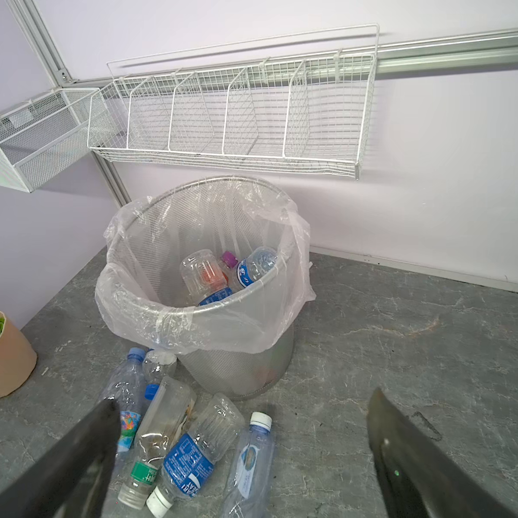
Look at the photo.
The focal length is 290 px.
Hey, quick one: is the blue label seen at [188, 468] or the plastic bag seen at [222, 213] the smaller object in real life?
blue label
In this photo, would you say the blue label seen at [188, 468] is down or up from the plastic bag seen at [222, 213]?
down
